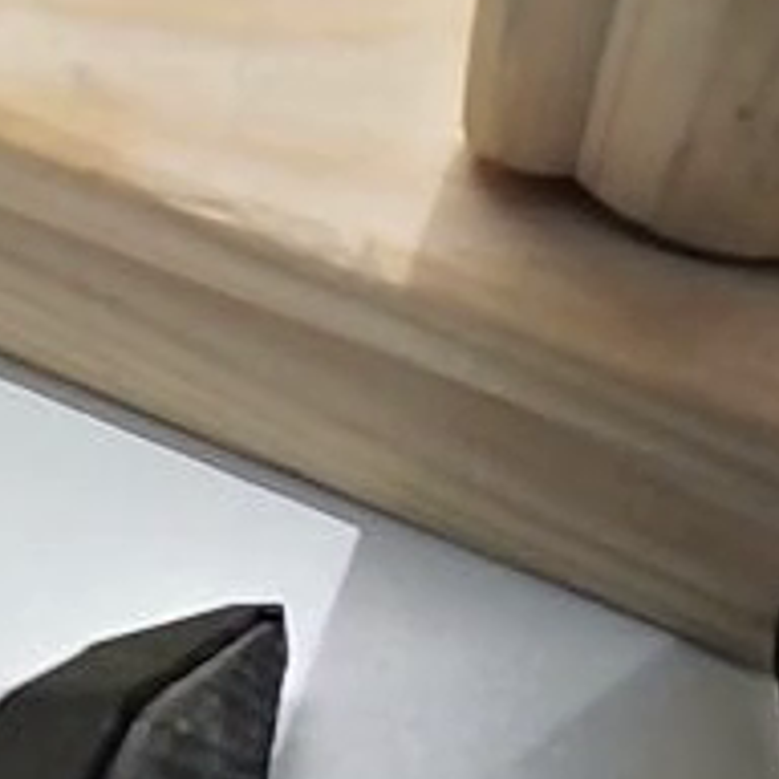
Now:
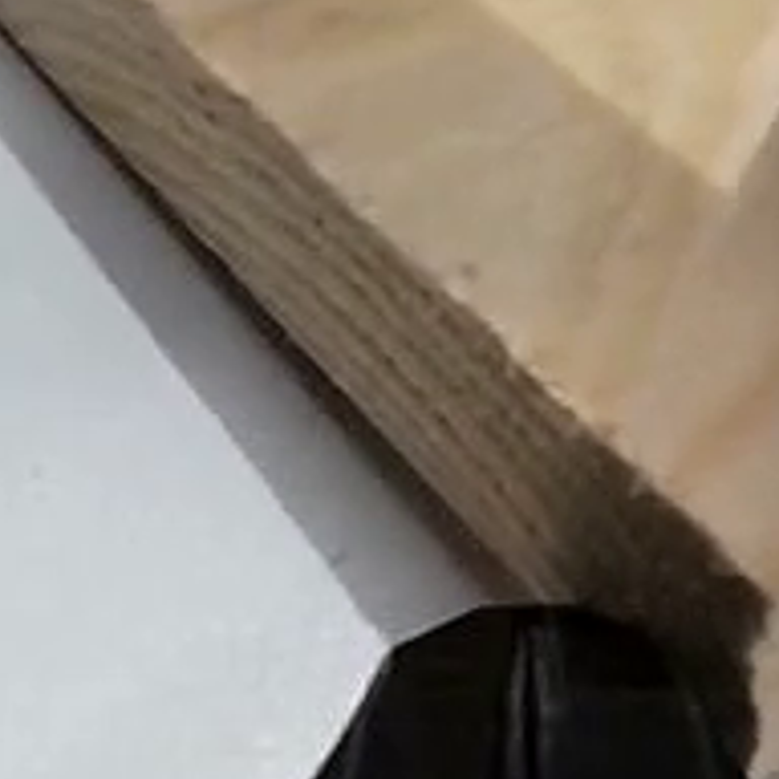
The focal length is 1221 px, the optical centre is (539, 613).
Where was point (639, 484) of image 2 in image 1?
moved
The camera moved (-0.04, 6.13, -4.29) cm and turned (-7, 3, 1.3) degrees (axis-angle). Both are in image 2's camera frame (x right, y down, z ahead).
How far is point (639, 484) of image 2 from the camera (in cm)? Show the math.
Same point in image 1: it moved, so can't triangulate
Estimated depth ≈ 7.9 cm
